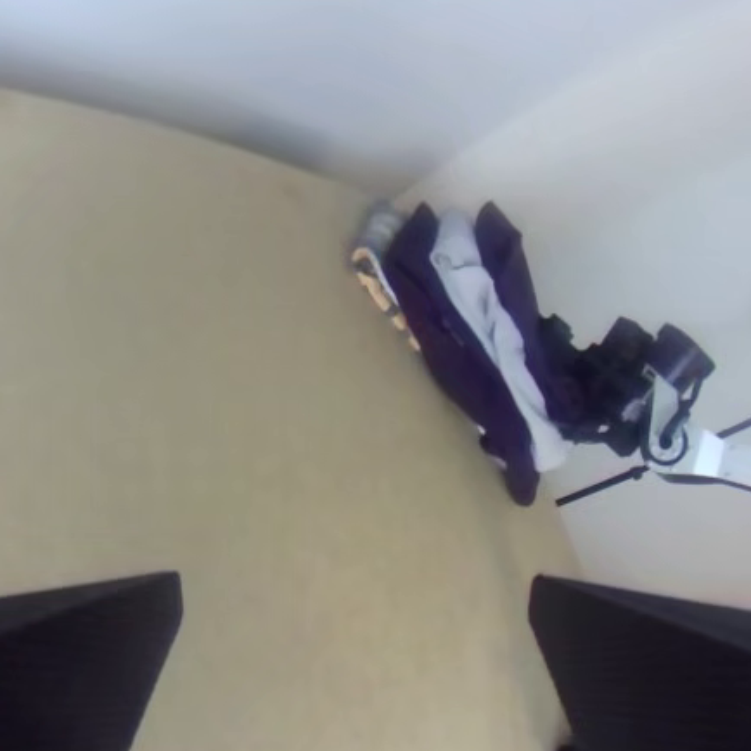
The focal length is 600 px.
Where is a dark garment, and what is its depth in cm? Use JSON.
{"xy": [455, 357], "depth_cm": 57.8}
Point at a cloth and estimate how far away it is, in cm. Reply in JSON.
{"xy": [455, 256], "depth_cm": 54.0}
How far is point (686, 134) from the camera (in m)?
1.19
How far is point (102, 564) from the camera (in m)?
0.26
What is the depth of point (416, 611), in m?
0.43
